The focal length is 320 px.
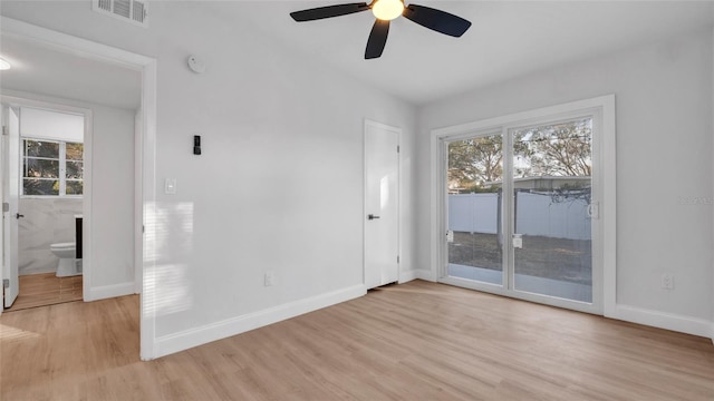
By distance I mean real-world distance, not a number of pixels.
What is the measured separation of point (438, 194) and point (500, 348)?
2.41 meters

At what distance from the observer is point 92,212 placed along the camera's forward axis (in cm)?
372

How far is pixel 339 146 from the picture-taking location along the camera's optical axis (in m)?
3.63

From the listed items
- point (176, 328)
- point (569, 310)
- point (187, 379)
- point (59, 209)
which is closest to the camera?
point (187, 379)

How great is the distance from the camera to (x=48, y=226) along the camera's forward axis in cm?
494

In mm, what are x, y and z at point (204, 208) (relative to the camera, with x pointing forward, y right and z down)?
(2562, -1214, 67)

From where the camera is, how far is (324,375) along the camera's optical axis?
2.07 m

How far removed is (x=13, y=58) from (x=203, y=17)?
1637 mm

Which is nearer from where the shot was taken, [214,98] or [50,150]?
[214,98]

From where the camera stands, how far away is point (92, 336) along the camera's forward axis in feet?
8.70

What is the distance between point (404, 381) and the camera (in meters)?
2.00

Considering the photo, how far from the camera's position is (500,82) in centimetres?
384

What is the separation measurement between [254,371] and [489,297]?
2767 millimetres

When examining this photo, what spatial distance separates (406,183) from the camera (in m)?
4.59

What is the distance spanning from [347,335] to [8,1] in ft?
10.2

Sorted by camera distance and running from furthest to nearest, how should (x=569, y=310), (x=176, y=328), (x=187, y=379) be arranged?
1. (x=569, y=310)
2. (x=176, y=328)
3. (x=187, y=379)

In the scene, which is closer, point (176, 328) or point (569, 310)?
point (176, 328)

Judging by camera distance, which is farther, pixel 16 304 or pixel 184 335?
pixel 16 304

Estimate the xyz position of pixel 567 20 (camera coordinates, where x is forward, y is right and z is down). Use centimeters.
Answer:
(257, 168, -144)

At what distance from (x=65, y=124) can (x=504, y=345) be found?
6815mm

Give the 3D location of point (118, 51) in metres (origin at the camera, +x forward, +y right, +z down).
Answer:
(2.18, -1.62, -1.01)

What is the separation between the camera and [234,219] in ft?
9.00

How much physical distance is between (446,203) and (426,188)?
0.35 metres
